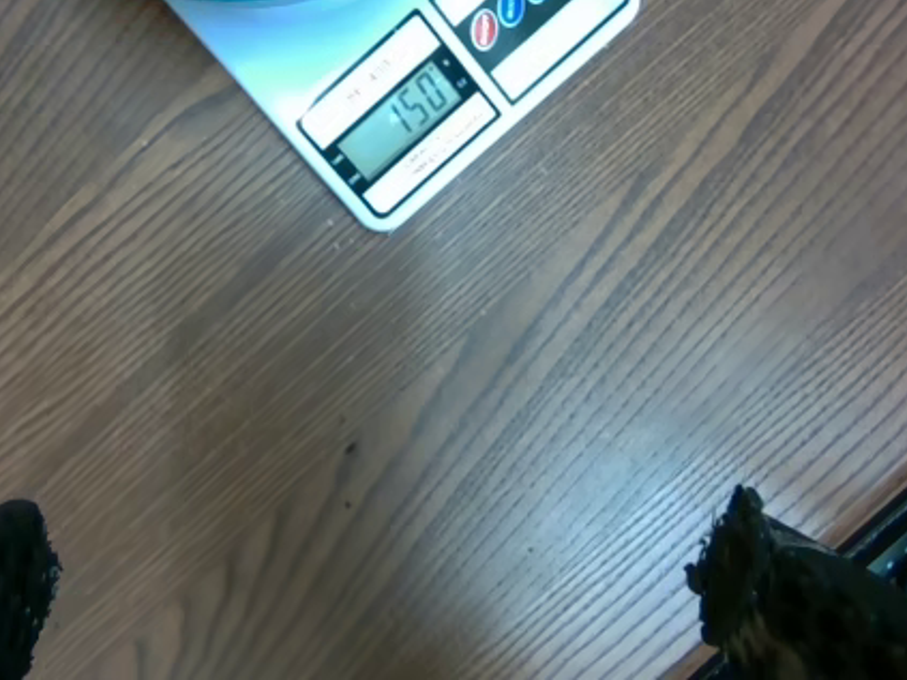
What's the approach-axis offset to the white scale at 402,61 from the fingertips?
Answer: The white scale at 402,61 is 0.227 m ahead.
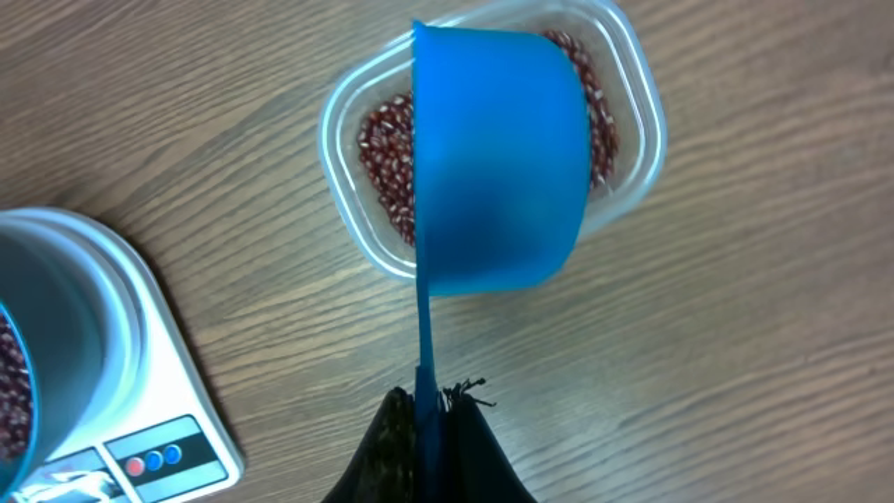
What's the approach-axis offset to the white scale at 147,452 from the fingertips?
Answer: The white scale at 147,452 is 0.145 m ahead.
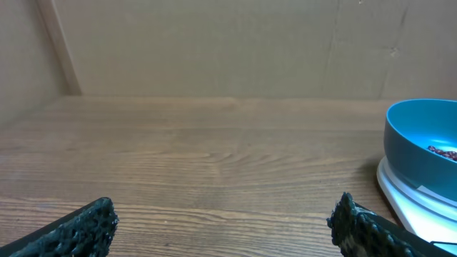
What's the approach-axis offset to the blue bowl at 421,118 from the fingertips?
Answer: The blue bowl at 421,118 is 0.235 m ahead.
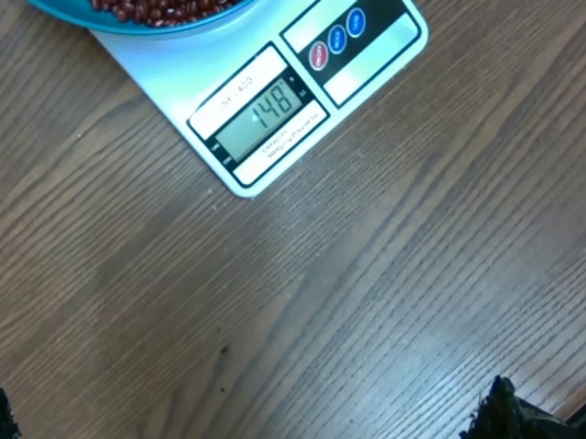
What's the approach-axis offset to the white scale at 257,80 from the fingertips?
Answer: The white scale at 257,80 is 0.227 m ahead.
